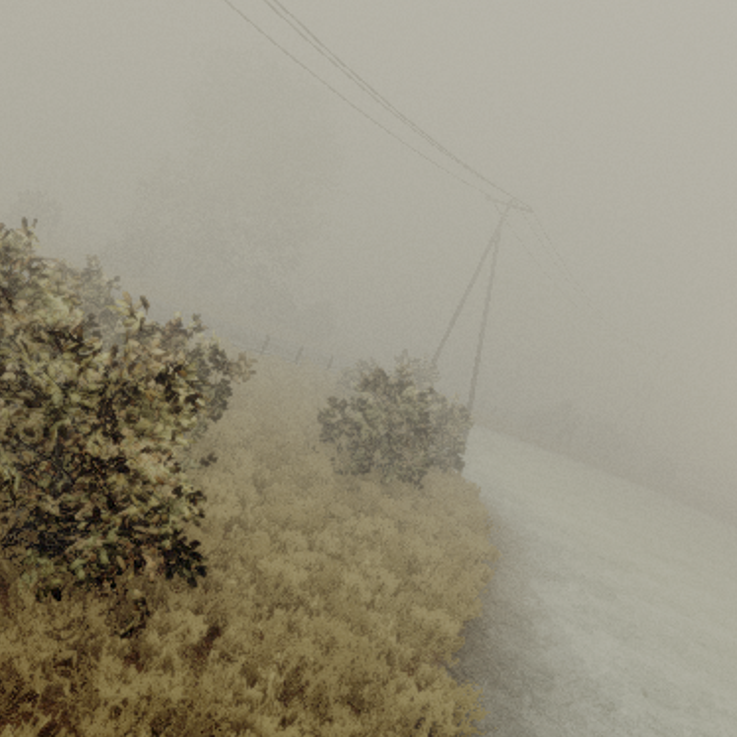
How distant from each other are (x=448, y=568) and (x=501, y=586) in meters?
2.68

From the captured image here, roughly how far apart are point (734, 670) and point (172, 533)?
13640 mm

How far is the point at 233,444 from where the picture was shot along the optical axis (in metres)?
13.4

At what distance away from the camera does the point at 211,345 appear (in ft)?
35.8

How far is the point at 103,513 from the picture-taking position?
221 inches

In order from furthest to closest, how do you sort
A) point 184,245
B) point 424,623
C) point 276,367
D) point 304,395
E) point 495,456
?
point 184,245, point 495,456, point 276,367, point 304,395, point 424,623

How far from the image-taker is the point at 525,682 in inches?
352

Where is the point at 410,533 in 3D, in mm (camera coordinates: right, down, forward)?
(801, 3063, 11658)

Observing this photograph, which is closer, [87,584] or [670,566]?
[87,584]

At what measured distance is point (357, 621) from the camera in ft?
25.5

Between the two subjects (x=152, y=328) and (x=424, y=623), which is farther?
(x=152, y=328)

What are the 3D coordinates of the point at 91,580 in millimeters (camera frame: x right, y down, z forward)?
(-2625, 2023, 6063)

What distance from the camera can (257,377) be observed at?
75.1ft

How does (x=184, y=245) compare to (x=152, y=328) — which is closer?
(x=152, y=328)

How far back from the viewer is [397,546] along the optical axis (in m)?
10.7

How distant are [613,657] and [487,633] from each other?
10.4 ft

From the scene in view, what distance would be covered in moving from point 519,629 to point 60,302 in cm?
888

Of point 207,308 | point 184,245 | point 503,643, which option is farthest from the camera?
point 184,245

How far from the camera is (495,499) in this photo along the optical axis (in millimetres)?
20892

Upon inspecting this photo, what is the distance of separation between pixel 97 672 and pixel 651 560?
2203cm
